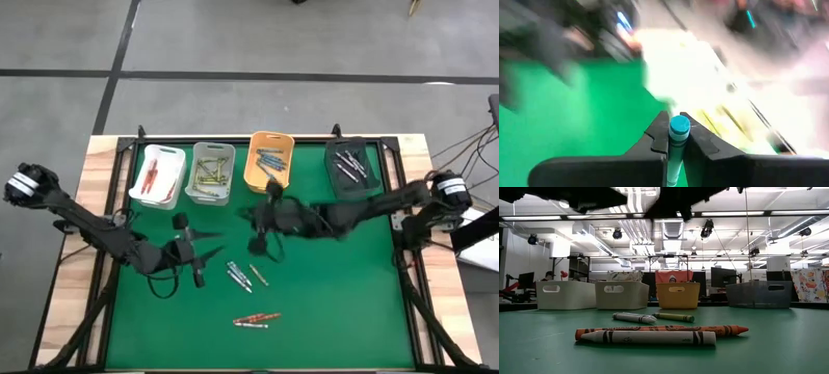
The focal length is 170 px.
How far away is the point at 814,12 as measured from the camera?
2.549m

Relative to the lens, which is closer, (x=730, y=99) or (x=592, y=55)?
(x=730, y=99)

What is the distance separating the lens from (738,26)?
3.129 m

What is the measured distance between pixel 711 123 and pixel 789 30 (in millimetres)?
3256

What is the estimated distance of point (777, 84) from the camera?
234.5 centimetres

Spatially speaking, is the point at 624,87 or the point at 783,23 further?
the point at 783,23

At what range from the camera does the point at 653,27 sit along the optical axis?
2755 millimetres

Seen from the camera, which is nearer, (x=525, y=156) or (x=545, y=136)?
(x=525, y=156)

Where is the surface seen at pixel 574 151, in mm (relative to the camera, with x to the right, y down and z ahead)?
(-152, 99, 284)

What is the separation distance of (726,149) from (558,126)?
33.4cm

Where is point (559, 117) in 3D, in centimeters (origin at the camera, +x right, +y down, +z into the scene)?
(-20.3, 4.6, 32.6)

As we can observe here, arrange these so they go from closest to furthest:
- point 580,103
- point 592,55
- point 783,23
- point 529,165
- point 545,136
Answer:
point 529,165, point 545,136, point 580,103, point 592,55, point 783,23

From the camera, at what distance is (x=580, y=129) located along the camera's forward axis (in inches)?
12.49

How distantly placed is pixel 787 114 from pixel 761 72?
0.819 metres

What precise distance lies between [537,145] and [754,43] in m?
3.464

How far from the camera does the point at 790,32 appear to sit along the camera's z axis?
2.757 m

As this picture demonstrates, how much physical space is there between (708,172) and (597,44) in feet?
1.512

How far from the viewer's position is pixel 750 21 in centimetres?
297.7

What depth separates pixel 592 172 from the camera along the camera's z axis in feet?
0.117

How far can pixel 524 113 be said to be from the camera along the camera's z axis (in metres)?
0.315

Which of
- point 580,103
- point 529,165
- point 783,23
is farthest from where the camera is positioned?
point 783,23

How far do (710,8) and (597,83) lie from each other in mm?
4424

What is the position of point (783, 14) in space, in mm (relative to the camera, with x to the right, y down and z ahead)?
(1953, -1286, 2760)
